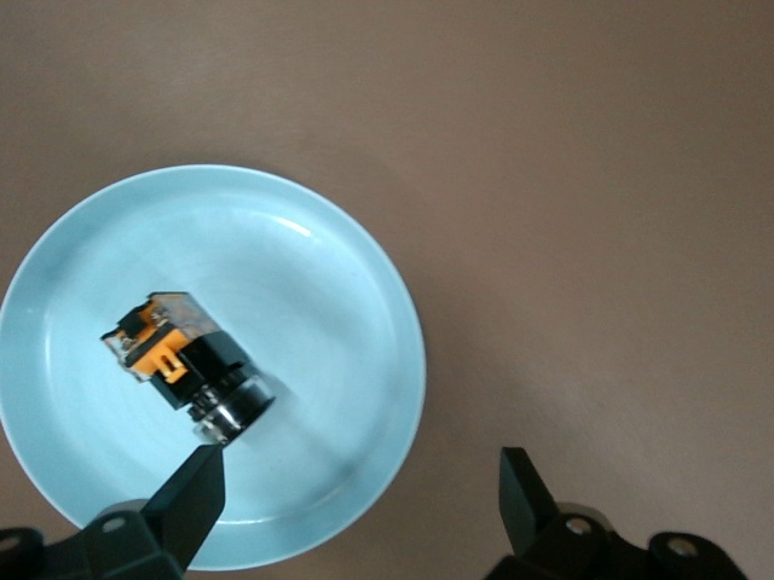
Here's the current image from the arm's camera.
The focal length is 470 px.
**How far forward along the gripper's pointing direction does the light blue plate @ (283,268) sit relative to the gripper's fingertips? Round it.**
6 cm more.

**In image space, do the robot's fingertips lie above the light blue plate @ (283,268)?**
No.

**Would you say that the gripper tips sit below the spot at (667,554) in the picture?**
No.

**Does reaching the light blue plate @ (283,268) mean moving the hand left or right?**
Confirmed: left.

